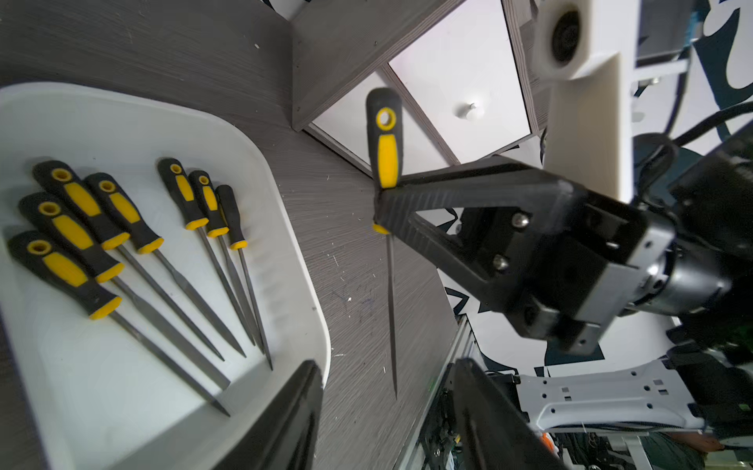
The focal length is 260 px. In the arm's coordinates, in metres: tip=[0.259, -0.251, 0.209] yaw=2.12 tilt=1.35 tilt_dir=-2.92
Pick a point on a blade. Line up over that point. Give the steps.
Blade: pixel (113, 315)
Going straight down, the gripper lands at: (158, 419)
Error right in the picture ~ -0.053 m
Error up in the picture ~ 0.049 m
Picture right, in the arm's axes = (cos(yaw), sin(yaw)) = (cos(2.12), sin(2.12)) = (-0.522, 0.853)
Picture up, in the arm's axes = (-sin(yaw), cos(yaw)) = (-0.853, -0.522)
Move = error right * picture right + error up * picture up = -0.053 * (-0.522, 0.853) + 0.049 * (-0.853, -0.522) = (-0.014, -0.071) m
New position = tip + move = (0.259, -0.251) + (-0.014, -0.071) = (0.245, -0.322) m
Length of the move = sqrt((-0.014)**2 + (-0.071)**2) = 0.072 m
Lined up before moving (within 0.02 m)? 0.072 >= 0.02, so no
